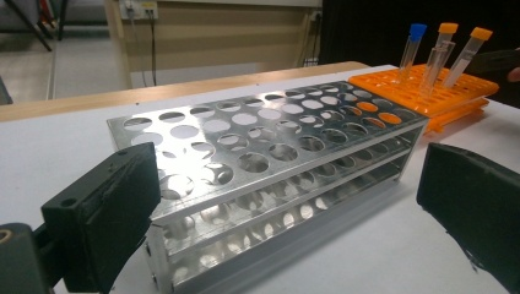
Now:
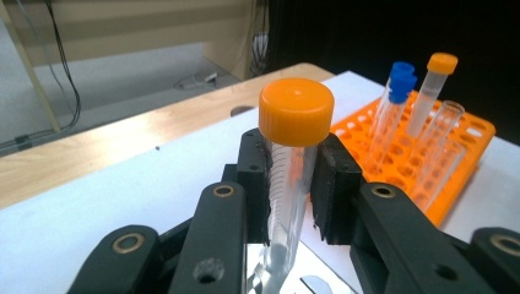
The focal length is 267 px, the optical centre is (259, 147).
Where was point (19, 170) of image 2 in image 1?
[177, 91]
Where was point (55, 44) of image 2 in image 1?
[150, 55]
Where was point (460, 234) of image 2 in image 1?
[462, 139]
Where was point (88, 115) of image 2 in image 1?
hidden
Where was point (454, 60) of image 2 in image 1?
[455, 25]
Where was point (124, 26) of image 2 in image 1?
[200, 44]
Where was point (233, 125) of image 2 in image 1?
[304, 81]
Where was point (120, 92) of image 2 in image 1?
hidden
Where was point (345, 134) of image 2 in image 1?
[383, 76]
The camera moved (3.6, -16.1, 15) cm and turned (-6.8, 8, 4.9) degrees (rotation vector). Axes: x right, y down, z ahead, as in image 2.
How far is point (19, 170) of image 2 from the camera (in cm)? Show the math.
Match in image 1: (177, 91)
Lens distortion: small
With the camera's turn undone = (177, 91) rotated by (6.8, -8, -4.9) degrees = (124, 62)
Disparity in y = 62 − 170 = -108 px
Pixels from centre = 62 − 147 = -85 px
Depth = (focal length × move down − pixels from centre × move ahead) / disparity = (267 × (-16.1) − (-85) × 15) / (-108) = (-4298.7 − (-1275)) / (-108) = -3023.7 / (-108) = 28.0 cm
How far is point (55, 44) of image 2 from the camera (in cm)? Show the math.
Match in image 1: (150, 55)
Lens distortion: small
With the camera's turn undone = (150, 55) rotated by (6.8, -8, -4.9) degrees = (86, 22)
Disparity in x = 86 − 55 = 31 px
Pixels from centre = 86 − 259 = -173 px
Depth = (focal length × move right − pixels from centre × move ahead) / disparity = (267 × 3.6 − (-173) × 15) / 31 = (961.2 − (-2595)) / 31 = 3556.2 / 31 = 114.7 cm
